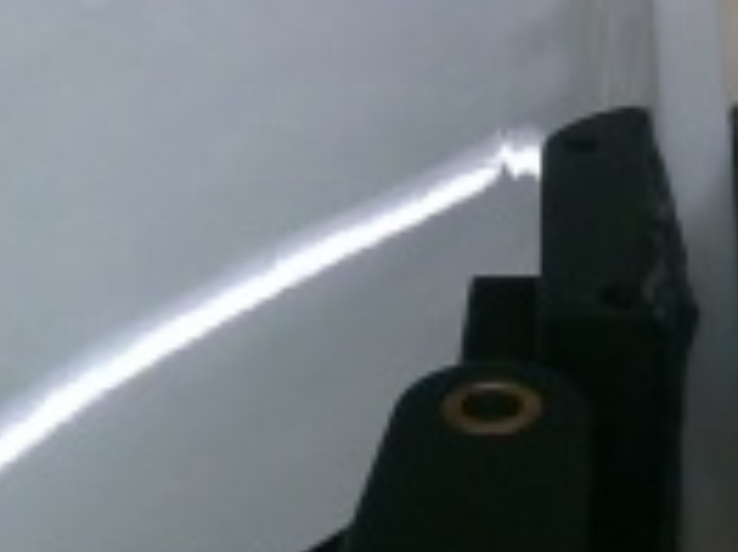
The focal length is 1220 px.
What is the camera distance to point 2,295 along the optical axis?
184mm

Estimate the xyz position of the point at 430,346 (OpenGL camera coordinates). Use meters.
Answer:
(0.009, -0.009, -0.168)

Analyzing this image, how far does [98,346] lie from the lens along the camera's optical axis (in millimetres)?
179

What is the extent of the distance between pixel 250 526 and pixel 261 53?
69mm

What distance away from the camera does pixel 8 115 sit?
0.631 ft

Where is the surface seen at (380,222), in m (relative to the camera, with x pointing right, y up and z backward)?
(0.002, 0.008, -0.175)

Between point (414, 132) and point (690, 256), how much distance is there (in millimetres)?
93

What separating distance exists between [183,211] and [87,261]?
1.5cm

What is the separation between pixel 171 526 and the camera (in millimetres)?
167

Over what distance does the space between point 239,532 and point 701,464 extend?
0.302 ft

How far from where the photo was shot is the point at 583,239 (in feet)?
0.272

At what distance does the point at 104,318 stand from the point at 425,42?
2.36 inches

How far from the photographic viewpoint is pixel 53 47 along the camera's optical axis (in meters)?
0.195

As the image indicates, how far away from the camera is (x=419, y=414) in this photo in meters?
0.071

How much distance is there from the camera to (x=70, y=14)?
0.196 meters

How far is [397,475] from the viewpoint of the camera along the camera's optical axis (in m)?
0.067

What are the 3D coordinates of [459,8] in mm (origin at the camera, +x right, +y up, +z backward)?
(14, 41, -183)
